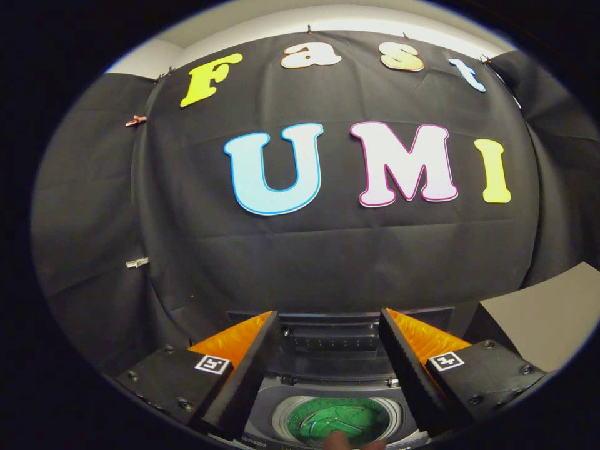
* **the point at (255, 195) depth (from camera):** 62.2 cm
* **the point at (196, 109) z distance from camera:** 61.7 cm
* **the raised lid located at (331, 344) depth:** 24.4 cm
